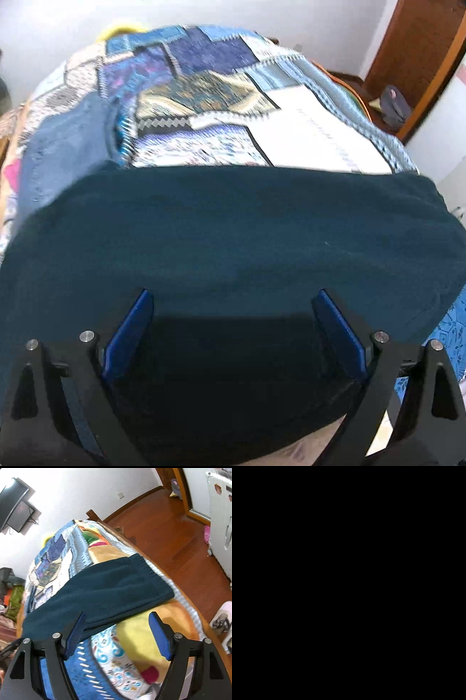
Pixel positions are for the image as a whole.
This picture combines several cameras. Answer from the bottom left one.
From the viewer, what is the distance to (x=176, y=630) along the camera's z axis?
0.12 meters

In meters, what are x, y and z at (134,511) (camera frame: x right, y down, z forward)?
(0.265, -1.068, 1.365)

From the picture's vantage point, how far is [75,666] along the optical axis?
0.430ft

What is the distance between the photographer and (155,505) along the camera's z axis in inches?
47.83

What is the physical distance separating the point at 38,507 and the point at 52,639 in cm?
170.9

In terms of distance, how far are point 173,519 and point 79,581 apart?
1.23 meters

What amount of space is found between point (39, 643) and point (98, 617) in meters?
0.12

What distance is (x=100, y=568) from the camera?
0.816 ft

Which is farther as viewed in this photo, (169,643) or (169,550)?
(169,550)

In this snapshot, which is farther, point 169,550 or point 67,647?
point 169,550

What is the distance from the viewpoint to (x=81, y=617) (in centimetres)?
9.6

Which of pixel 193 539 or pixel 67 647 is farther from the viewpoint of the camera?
pixel 193 539

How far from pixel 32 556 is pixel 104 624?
1.85 metres

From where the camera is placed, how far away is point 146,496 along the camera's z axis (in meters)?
1.43

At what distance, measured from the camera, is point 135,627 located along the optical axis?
0.14 meters

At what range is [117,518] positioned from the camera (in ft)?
4.90

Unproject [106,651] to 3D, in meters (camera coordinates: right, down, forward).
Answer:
(-0.013, 0.091, 0.128)
